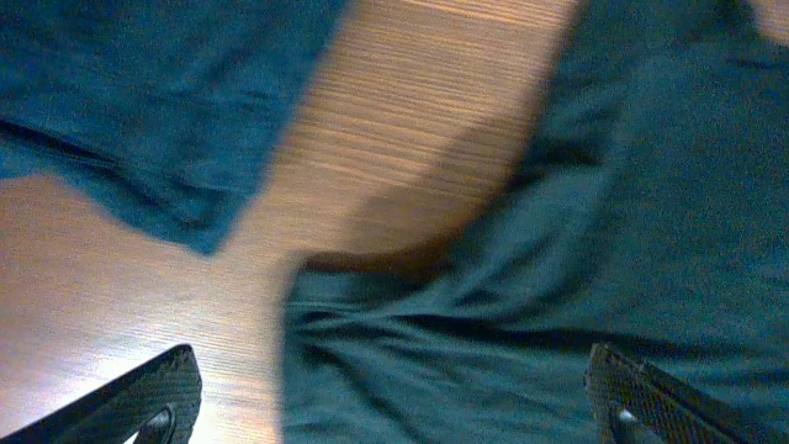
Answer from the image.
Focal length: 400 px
Is the gap between the fingertips and the blue-grey cloth at pixel x=152, y=86 smaller than 10 centimeters?

no

